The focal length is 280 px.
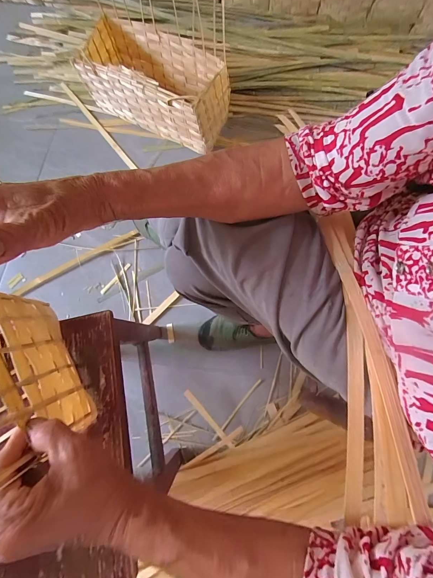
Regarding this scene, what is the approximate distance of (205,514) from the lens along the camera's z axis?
0.903ft

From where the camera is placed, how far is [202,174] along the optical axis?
256 mm

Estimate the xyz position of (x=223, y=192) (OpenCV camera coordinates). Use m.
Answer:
(0.007, -0.095, 0.261)

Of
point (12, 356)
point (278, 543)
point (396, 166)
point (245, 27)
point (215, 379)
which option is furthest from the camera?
point (245, 27)

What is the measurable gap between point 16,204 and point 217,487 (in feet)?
2.383

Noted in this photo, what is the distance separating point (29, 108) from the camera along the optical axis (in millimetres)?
957

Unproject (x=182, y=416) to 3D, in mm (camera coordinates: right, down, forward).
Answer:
(-82, 304, 754)

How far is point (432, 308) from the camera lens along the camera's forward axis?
8.70 inches

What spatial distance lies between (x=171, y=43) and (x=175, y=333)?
0.853 metres

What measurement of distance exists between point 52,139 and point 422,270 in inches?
44.00

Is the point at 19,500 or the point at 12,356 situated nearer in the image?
the point at 19,500

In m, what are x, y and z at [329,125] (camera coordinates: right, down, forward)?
(0.107, -0.154, 0.243)

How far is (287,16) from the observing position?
0.912m

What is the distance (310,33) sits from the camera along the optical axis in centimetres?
89.3

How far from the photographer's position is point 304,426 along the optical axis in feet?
2.391

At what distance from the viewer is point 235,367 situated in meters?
0.783

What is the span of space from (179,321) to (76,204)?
599mm

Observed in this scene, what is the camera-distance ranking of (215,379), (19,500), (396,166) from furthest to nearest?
(215,379)
(19,500)
(396,166)

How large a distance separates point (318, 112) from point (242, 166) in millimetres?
888

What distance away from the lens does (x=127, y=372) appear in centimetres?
78.2

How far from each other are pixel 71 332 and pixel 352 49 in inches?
49.50

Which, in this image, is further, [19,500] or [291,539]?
[291,539]

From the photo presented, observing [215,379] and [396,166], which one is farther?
[215,379]
